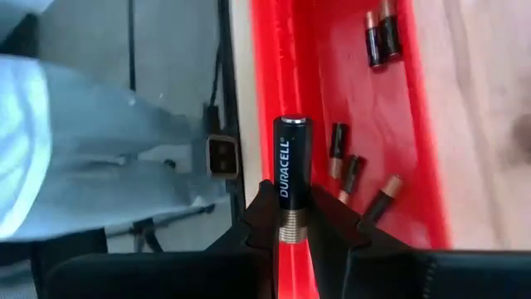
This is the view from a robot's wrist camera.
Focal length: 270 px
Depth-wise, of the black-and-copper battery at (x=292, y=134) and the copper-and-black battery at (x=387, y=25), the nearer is the black-and-copper battery.
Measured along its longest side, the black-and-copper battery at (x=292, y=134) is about 0.045 meters.
